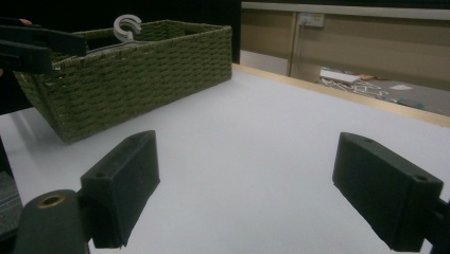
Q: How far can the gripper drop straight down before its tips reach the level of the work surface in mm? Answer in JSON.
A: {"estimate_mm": 137}
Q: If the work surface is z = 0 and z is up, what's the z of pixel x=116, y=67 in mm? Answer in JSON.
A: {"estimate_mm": 95}
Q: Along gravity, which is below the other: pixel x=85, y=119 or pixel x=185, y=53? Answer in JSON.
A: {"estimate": "pixel x=85, y=119"}
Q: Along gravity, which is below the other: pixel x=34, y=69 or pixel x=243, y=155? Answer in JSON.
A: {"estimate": "pixel x=243, y=155"}
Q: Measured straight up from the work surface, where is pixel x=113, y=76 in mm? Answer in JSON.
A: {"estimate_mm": 84}
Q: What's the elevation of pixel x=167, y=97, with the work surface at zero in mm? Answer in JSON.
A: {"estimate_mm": 15}
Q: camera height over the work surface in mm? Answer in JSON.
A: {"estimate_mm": 202}
